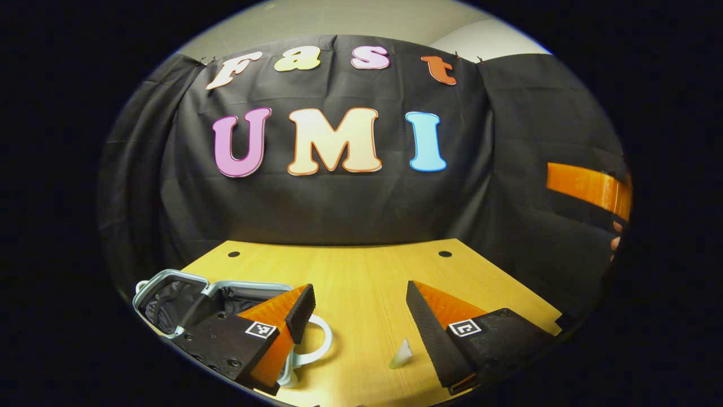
Which has more distance from the camera: the spot at (419,155) or the light wooden counter at (361,277)? Tell me briefly.
=> I'd go with the spot at (419,155).
Which has more distance from the camera: the spot at (348,275) or the spot at (468,223)? Tell me briefly.
=> I'd go with the spot at (468,223).
Which has more distance from the camera: the spot at (333,307) or the spot at (280,130)? Tell me briefly.
=> I'd go with the spot at (280,130).
